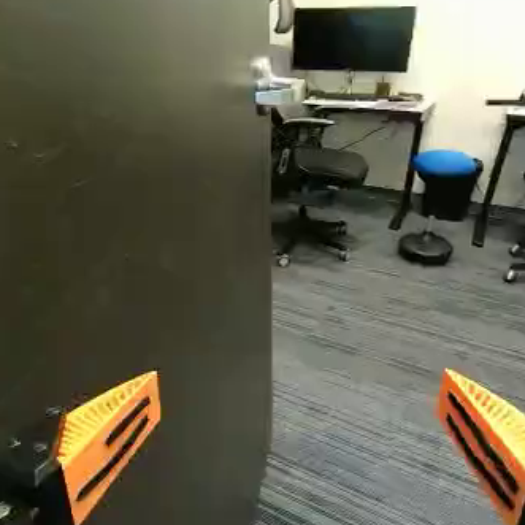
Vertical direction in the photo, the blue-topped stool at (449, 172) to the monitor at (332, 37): up.
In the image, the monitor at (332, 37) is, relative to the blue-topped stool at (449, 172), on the left.
